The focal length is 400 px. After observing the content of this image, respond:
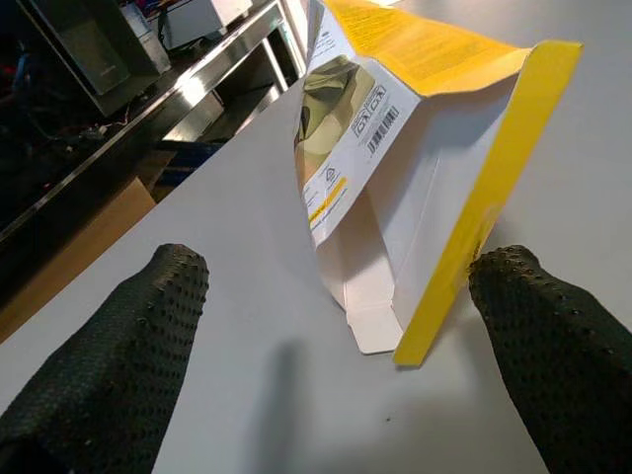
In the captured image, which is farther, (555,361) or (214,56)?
(214,56)

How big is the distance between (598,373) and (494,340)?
0.030 meters

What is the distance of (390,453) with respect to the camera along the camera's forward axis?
0.116m

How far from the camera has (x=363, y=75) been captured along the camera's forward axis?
0.134 m

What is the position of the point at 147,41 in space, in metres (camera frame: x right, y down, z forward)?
(-0.376, -0.426, 0.895)

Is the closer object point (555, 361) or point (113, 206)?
point (555, 361)

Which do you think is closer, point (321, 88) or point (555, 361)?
point (555, 361)

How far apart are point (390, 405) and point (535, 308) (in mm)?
68

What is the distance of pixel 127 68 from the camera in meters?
0.769

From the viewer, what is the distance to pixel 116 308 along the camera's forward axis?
0.232 feet

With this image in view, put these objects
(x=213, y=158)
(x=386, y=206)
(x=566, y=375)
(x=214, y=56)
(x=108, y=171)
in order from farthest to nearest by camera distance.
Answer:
1. (x=214, y=56)
2. (x=108, y=171)
3. (x=213, y=158)
4. (x=386, y=206)
5. (x=566, y=375)

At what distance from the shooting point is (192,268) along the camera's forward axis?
9.3 cm

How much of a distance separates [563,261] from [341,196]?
8.6 centimetres

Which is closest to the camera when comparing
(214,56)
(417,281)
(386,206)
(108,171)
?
(417,281)

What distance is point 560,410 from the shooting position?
2.73 inches

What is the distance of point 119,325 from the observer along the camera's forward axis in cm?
6.6

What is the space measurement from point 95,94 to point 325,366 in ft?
2.437

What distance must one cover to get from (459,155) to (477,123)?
1.1 cm

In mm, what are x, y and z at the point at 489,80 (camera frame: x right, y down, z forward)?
(44, -37, 98)

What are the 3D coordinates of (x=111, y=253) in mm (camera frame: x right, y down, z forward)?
(-168, 19, 328)

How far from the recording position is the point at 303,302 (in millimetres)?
181

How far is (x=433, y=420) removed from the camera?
4.68 inches

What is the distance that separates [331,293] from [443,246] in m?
0.061
